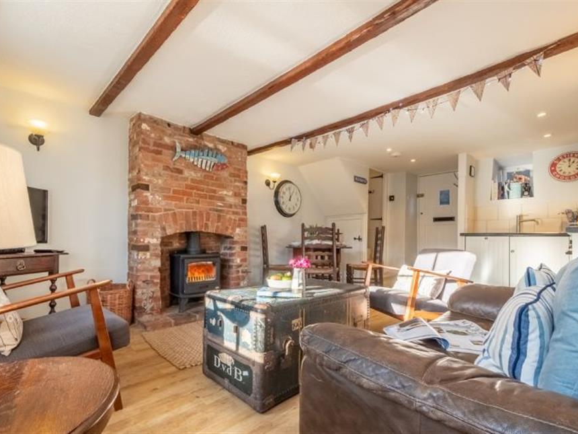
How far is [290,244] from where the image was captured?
511 centimetres

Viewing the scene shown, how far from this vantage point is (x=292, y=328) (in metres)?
1.76

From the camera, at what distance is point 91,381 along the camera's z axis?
81 cm

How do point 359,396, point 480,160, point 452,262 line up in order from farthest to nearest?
point 480,160
point 452,262
point 359,396

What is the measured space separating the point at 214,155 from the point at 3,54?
2000 millimetres

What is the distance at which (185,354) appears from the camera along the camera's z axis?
243cm

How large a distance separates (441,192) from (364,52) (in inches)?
185

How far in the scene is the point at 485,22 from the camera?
1.85 meters

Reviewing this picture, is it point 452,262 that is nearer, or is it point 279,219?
point 452,262

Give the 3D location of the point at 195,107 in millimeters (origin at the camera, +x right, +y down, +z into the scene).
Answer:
(-940, -1100, 3145)

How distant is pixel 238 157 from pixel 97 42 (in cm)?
221

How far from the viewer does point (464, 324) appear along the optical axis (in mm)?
1740

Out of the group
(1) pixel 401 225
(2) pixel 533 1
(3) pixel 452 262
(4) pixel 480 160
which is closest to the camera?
(2) pixel 533 1

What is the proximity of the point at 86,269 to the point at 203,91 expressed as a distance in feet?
7.00

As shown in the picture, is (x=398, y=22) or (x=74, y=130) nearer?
(x=398, y=22)

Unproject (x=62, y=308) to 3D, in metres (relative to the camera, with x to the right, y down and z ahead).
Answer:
(-2.23, 0.90, 3.11)

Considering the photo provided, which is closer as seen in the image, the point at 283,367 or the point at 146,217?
the point at 283,367

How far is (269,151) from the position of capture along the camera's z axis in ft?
15.4

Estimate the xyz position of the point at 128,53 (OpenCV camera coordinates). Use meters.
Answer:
(-1.15, -1.17, 2.25)

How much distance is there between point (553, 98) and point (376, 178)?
12.5 feet

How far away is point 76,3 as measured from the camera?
1.78 metres

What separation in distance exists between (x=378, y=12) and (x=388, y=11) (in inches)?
2.6

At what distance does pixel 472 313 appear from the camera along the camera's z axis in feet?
6.37
